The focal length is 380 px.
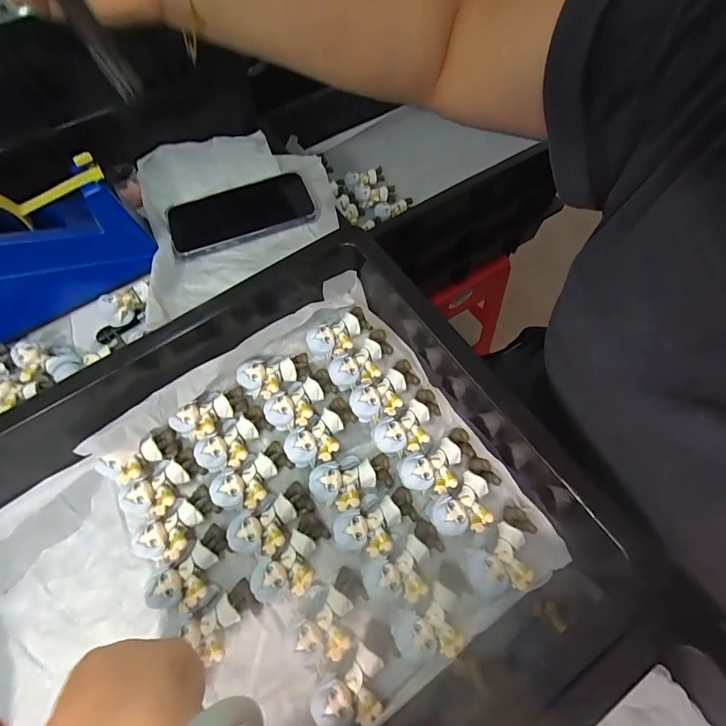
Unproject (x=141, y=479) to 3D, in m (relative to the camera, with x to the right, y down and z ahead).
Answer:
(-0.173, 0.091, 0.298)

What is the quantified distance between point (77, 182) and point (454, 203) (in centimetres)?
42.6

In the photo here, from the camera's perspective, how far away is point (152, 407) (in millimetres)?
289

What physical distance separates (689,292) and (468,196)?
0.381 m

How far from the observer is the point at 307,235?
0.423 meters

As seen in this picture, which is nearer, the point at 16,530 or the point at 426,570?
the point at 426,570

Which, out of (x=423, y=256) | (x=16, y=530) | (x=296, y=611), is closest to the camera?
(x=296, y=611)

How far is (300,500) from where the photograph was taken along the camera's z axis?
0.296m

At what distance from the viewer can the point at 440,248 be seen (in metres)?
0.593

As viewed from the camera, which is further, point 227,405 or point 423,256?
point 423,256

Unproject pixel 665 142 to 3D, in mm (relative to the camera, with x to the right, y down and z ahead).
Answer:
(160, -117, 201)

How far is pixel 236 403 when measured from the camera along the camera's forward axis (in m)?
0.333

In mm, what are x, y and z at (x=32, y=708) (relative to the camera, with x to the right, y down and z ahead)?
(-222, 232, 255)

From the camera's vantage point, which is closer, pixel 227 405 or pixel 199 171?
pixel 227 405

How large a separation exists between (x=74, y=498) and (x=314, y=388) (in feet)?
0.714

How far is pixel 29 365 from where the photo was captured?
1.154ft

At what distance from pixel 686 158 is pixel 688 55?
4.6cm

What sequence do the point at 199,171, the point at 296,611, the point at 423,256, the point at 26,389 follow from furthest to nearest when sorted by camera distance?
the point at 423,256 → the point at 199,171 → the point at 26,389 → the point at 296,611

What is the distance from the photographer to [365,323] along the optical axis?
364 mm

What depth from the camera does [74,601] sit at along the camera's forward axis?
28.3 cm

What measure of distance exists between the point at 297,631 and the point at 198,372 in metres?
0.198

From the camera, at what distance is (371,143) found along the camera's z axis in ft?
2.243

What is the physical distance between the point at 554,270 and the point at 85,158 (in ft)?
2.850
